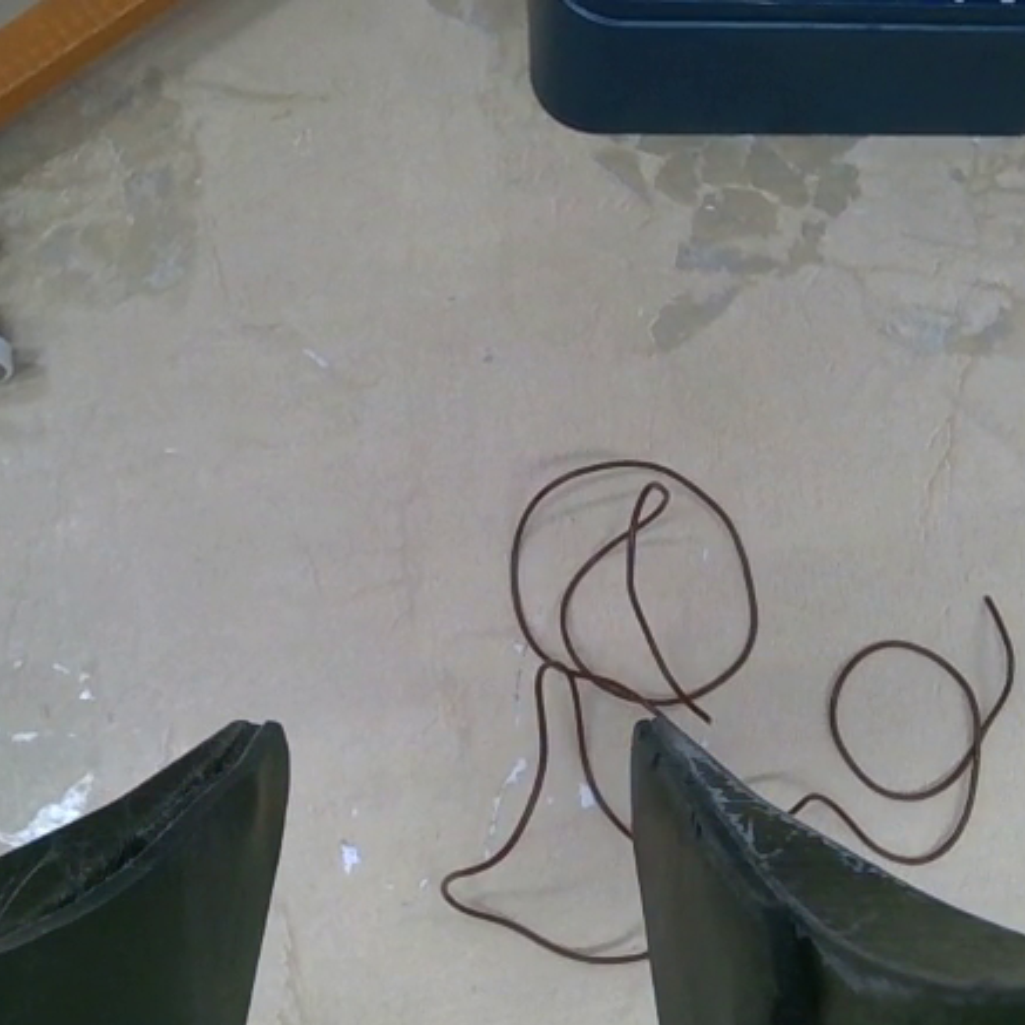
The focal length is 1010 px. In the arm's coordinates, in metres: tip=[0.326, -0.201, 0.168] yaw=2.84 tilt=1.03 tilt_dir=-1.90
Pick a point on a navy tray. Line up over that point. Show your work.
Navy tray: at (972, 69)
Going straight down, the gripper lands at: (453, 759)
Error right in the picture ≈ 0.153 m
Error up in the picture ≈ 0.204 m
Picture right, in the arm's axes = (cos(yaw), sin(yaw)) = (cos(2.84), sin(2.84)) = (-0.955, 0.297)
Picture up, in the arm's axes = (-sin(yaw), cos(yaw)) = (-0.297, -0.955)
Move = error right · picture right + error up · picture up = 0.153 · (-0.955, 0.297) + 0.204 · (-0.297, -0.955) = (-0.207, -0.149) m
Goal = tip + move = (0.326, -0.201) + (-0.207, -0.149) = (0.119, -0.350) m
Length of the move = √((-0.207)² + (-0.149)²) = 0.255 m
Lined up already (within 0.02 m)? 0.255 ≥ 0.02, so no
